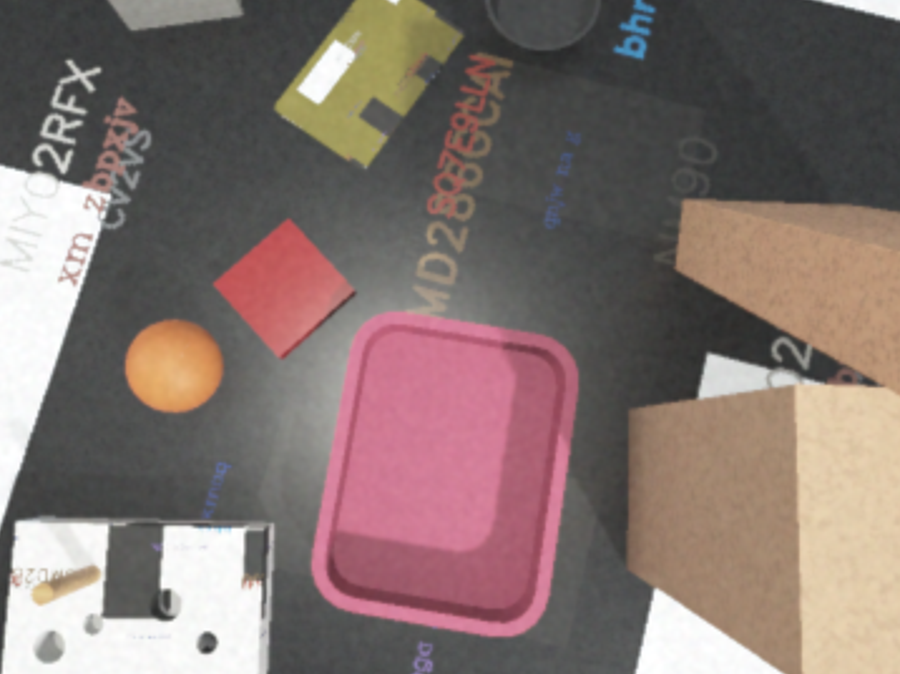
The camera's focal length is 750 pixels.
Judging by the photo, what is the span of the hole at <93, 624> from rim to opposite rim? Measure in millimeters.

9 mm

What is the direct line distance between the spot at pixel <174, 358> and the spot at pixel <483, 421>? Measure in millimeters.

136 mm

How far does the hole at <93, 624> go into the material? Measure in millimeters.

9 mm

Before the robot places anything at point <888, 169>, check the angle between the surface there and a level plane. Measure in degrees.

0°

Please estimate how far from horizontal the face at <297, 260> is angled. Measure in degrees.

0°

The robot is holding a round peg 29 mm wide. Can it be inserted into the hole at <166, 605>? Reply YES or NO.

NO

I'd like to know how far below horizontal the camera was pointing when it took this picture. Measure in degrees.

82°

